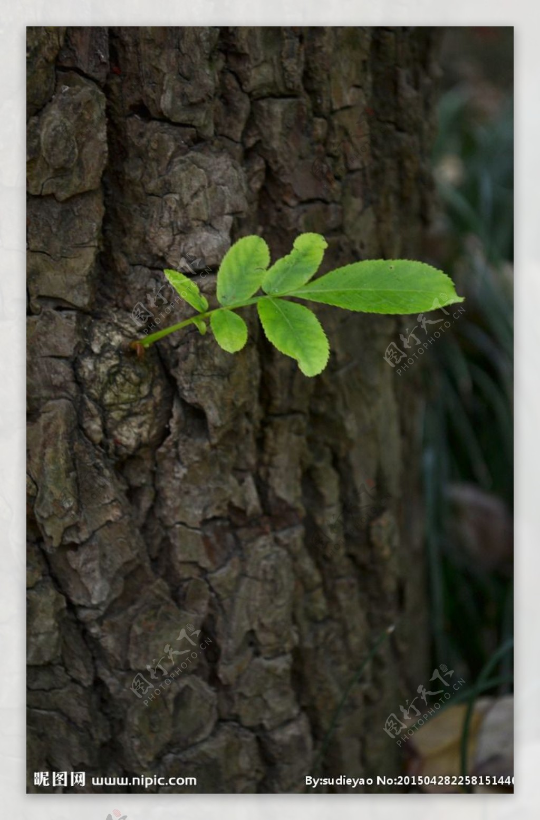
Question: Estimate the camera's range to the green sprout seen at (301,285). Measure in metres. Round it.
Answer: approx. 0.40 m

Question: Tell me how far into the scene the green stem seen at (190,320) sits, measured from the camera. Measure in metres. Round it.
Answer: approx. 0.40 m

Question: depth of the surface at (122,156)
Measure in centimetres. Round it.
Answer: approx. 43 cm

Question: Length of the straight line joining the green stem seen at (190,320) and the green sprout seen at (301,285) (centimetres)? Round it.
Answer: approx. 4 cm

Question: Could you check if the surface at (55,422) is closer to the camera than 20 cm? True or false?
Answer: false

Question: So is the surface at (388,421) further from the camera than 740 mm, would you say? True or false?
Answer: false

